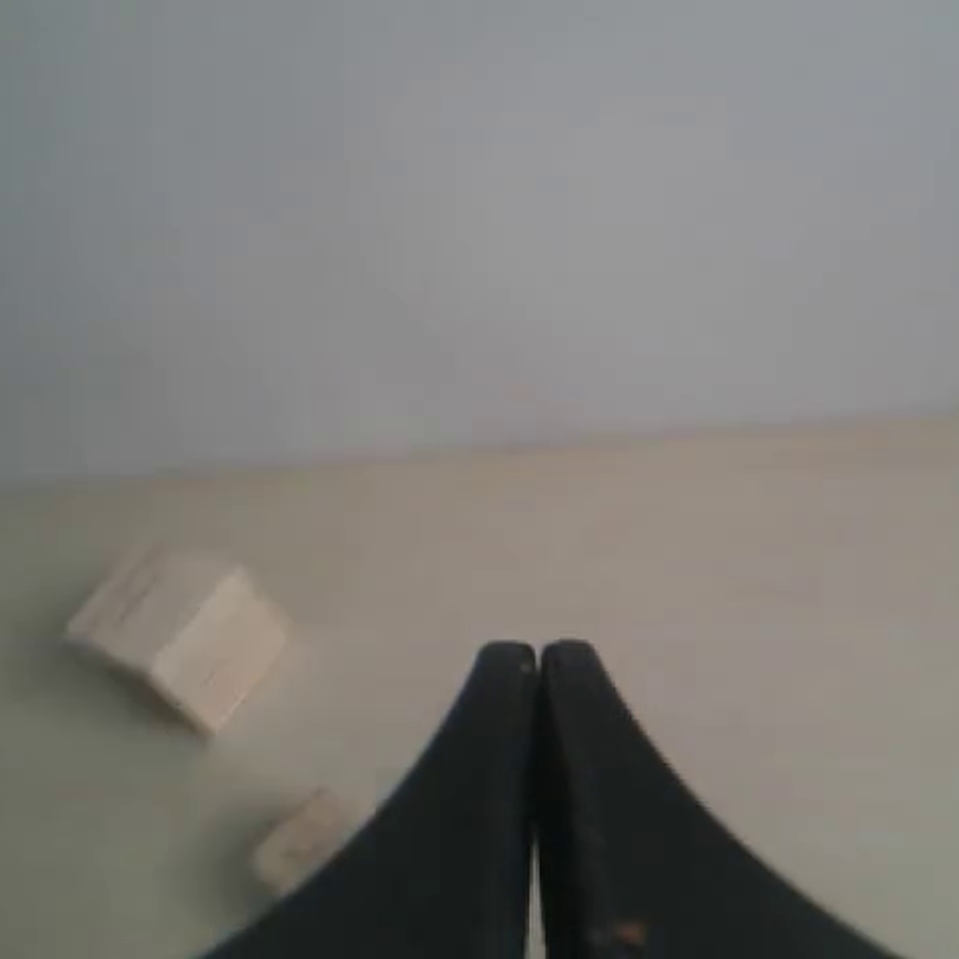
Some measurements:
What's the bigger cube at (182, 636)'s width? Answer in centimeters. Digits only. 10.7
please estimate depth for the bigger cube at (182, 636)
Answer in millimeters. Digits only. 543
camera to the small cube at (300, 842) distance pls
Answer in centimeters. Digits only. 47.5
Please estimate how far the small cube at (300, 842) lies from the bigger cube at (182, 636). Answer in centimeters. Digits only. 13.5
